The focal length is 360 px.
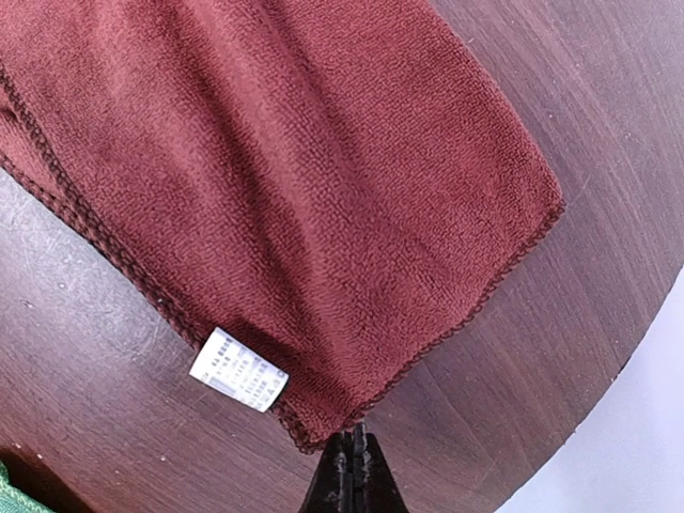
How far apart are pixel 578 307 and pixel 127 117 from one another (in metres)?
0.195

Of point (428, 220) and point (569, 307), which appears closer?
point (428, 220)

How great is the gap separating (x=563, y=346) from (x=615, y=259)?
53mm

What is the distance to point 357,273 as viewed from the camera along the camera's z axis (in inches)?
4.48

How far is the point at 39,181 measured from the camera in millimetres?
83

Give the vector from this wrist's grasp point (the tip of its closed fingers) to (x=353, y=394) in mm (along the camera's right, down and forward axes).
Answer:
(0, -6, 27)

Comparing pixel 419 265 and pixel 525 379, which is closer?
pixel 419 265

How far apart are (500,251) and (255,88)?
0.100 m

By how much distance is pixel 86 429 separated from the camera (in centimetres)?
10.4

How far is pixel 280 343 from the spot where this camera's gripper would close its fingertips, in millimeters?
39

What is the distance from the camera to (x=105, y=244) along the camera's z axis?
9.0 centimetres

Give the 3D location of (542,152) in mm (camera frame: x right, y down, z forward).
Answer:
(79, -41, 128)

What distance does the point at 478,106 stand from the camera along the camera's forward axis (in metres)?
0.114

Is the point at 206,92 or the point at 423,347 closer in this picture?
the point at 206,92

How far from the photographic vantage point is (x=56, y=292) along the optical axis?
0.095m

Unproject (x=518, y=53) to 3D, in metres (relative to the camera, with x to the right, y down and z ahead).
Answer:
(0.069, -0.081, 0.119)

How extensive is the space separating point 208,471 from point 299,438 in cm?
4.5

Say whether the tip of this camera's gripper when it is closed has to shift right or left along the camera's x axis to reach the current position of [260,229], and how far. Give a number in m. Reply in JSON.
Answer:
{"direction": "left", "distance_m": 0.027}

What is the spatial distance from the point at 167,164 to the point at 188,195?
0.011 metres

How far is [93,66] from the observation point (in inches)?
3.30

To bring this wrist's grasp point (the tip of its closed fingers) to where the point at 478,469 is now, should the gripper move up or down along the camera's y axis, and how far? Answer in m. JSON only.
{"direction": "down", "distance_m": 0.052}

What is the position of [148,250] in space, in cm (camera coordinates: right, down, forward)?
(-5.8, -0.1, 9.5)

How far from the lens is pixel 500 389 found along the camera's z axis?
5.61 inches

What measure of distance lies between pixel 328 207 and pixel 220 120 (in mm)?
41

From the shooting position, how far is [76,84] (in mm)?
83
